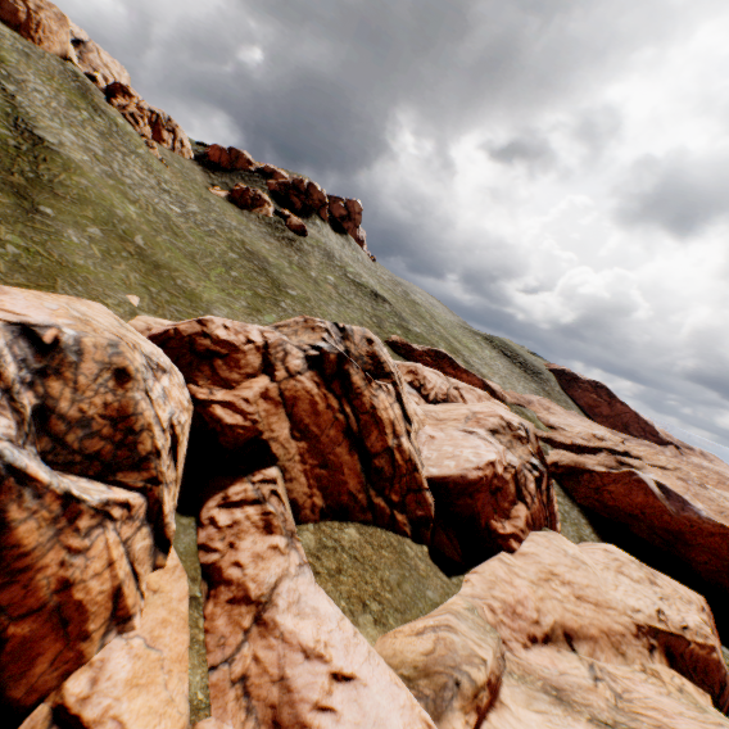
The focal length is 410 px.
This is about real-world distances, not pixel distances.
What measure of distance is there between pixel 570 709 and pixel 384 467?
11.9 metres

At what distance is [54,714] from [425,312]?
2715 inches

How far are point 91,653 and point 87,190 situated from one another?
3125cm

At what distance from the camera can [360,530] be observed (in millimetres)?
19856

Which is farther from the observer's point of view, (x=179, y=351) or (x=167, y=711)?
(x=179, y=351)

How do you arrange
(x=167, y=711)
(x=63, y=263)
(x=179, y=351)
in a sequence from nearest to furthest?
(x=167, y=711), (x=179, y=351), (x=63, y=263)

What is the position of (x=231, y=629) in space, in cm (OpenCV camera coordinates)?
(-408, 813, 1283)

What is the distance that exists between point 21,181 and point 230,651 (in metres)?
31.2

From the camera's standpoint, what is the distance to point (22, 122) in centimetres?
3182

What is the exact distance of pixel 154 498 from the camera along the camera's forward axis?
41.0ft

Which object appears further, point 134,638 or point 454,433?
point 454,433

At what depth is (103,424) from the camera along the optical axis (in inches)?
459

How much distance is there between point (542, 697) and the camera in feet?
53.7

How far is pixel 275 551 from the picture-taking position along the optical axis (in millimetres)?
14935

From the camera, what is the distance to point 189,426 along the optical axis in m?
16.9

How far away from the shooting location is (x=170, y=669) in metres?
11.2

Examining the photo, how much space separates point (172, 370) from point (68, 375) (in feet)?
16.8

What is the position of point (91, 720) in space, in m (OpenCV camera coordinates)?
(-6.18, 8.06, 9.52)

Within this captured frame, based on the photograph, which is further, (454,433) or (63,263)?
(454,433)

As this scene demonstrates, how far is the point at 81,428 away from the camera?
1123 centimetres

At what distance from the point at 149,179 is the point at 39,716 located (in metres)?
46.9

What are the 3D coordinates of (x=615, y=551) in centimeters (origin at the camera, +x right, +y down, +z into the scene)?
(1773, 1314, 2918)

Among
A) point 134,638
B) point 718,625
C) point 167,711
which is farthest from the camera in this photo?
point 718,625
